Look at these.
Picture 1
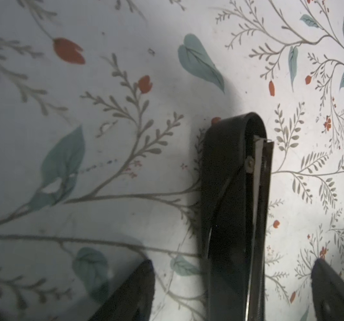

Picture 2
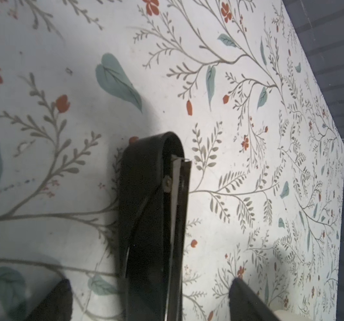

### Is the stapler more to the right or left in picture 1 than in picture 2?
right

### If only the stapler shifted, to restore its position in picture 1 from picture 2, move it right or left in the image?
right

